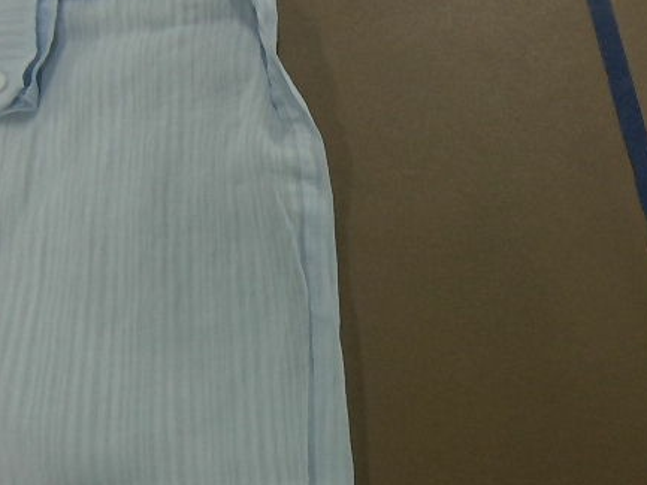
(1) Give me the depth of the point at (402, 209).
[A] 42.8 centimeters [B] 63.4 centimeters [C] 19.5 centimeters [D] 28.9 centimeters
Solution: [D]
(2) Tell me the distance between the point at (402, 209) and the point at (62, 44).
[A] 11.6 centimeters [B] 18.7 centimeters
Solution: [B]
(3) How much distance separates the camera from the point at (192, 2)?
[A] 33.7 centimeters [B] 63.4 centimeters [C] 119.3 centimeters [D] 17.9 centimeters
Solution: [A]
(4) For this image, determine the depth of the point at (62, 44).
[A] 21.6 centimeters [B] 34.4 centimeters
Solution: [B]
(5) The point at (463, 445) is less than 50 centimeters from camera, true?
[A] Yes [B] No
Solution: [A]
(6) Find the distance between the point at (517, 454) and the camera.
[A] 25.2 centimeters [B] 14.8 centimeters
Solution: [A]
